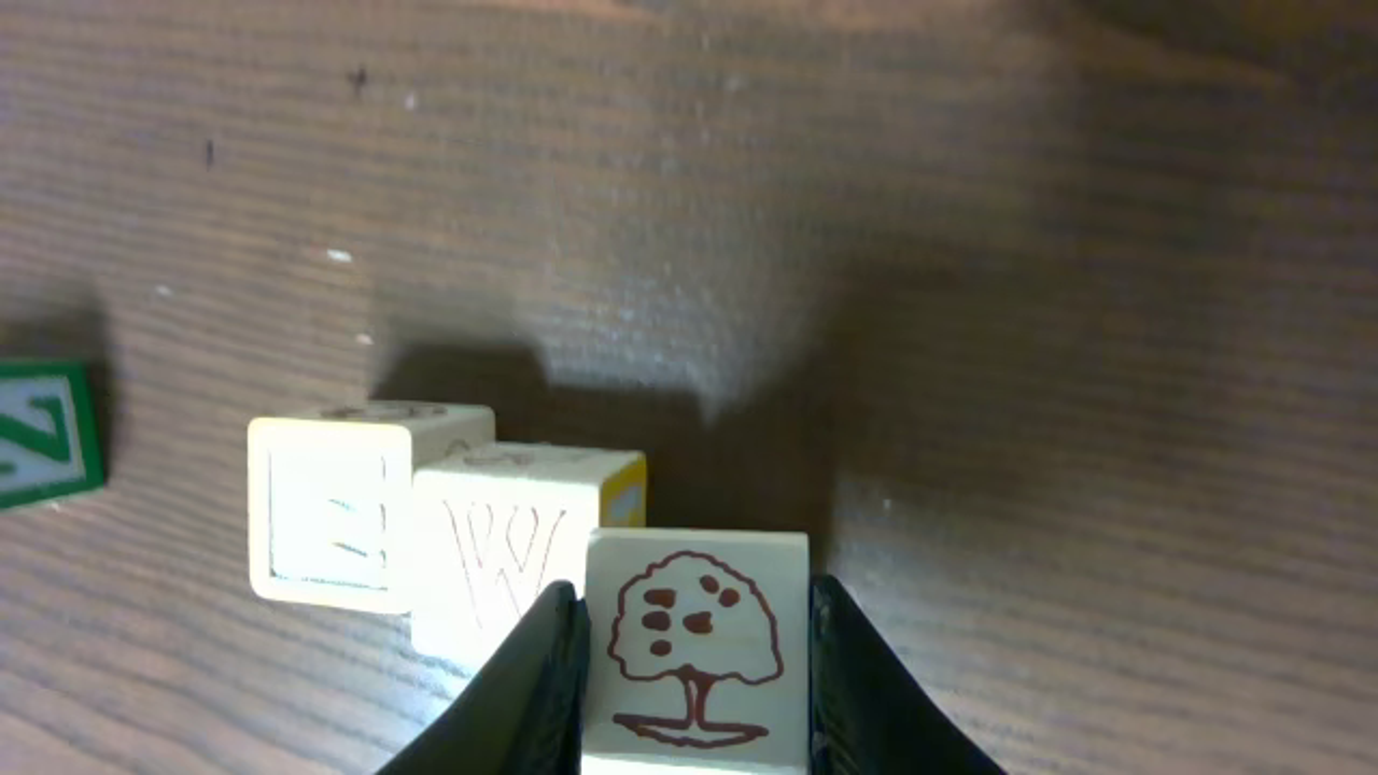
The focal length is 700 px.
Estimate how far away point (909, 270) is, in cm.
12.1
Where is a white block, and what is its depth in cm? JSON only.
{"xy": [513, 498], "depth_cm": 10.5}
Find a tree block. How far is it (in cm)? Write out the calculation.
Pixel: (50, 451)
Opposite edges: (51, 360), (51, 498)
Size in the image = 498 - 360 = 138 px
Real size ≈ 2.9 cm
Distance from the camera = focal length · real size / size in the image = 700 · 2.9 / 138 = 14.7 cm
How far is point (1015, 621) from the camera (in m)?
0.121
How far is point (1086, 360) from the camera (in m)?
0.117
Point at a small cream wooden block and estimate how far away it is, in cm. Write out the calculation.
Pixel: (696, 593)
Opposite edges: (591, 652), (806, 652)
Size in the image = 806 - 591 = 215 px
Real size ≈ 2.6 cm
Distance from the camera = focal length · real size / size in the image = 700 · 2.6 / 215 = 8.5 cm
